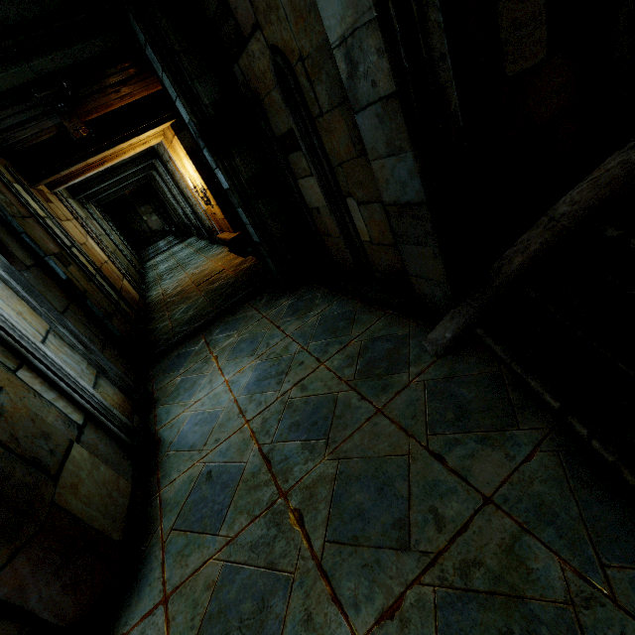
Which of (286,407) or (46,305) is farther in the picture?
(46,305)

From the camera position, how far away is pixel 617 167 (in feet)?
6.72

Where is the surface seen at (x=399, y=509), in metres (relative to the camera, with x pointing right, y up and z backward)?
(0.48, -1.13, -1.87)

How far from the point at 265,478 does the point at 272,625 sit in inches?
34.7

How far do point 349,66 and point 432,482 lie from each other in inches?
106

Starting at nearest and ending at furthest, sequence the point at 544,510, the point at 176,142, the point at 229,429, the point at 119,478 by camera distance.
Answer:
the point at 544,510 → the point at 119,478 → the point at 229,429 → the point at 176,142

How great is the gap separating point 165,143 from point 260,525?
9739 mm

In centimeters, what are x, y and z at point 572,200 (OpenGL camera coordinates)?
(179, 82, -222)

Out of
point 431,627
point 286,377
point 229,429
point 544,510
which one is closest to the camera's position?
point 431,627

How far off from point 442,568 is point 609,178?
2539mm

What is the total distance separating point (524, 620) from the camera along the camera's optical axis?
1321 mm

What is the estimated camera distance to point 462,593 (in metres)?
1.47

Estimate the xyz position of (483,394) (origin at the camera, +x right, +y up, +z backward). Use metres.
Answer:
(1.17, -0.54, -2.23)

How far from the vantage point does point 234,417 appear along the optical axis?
3.23m

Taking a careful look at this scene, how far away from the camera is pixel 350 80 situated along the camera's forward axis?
2168mm

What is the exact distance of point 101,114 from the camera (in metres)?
6.37

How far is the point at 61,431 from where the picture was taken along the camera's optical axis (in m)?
2.38

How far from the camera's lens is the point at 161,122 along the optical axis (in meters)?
7.22

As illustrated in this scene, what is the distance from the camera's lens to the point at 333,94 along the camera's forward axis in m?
2.66

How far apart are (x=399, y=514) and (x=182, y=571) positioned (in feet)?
5.02

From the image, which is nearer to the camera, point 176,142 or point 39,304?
point 39,304

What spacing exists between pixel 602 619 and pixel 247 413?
2.68m

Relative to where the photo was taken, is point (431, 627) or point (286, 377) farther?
point (286, 377)
